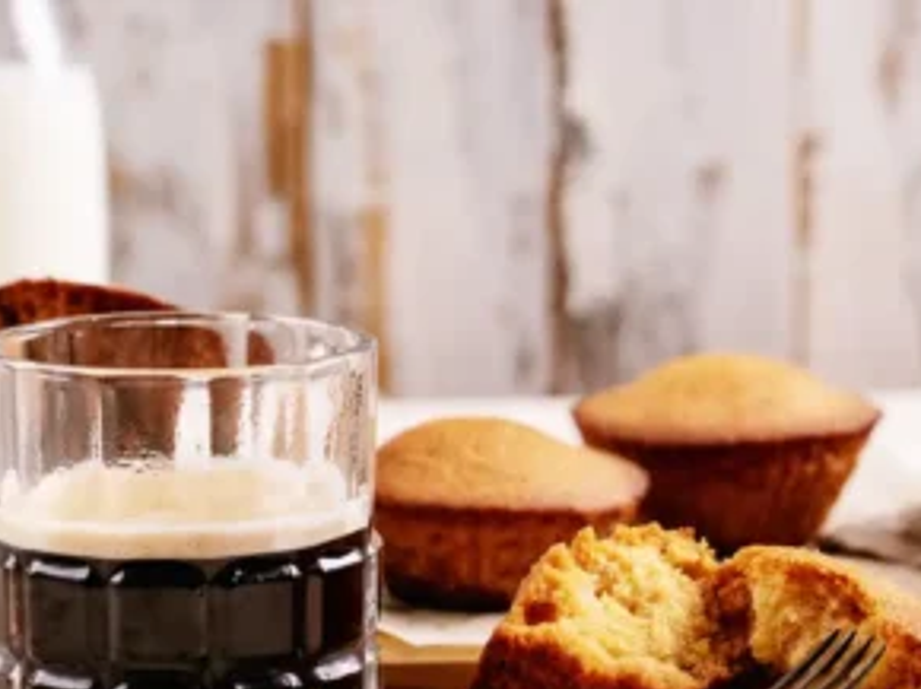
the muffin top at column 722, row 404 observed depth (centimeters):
93.8
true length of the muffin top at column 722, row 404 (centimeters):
7.0
